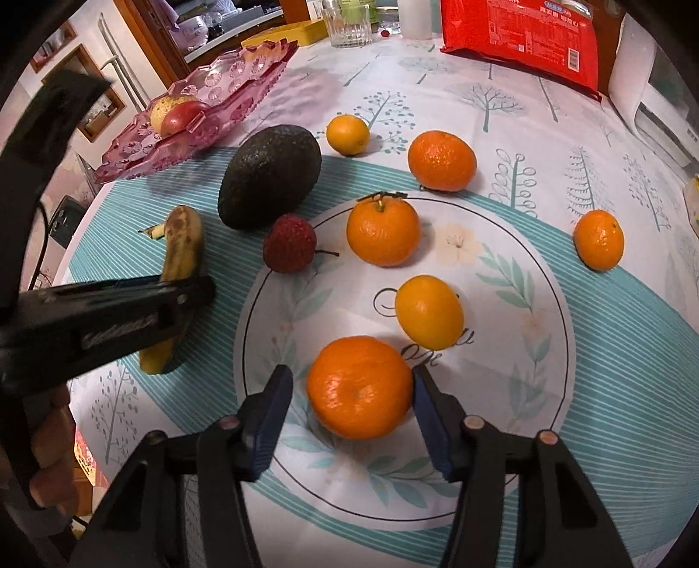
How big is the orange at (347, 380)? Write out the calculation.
Real size ~ 4.4 cm
Edges: (314, 361), (405, 414)
Size in the image = sqrt((405 - 314)**2 + (414 - 361)**2) = 105 px
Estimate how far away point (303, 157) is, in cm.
14.2
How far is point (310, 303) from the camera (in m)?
0.153
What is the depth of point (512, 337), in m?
0.128
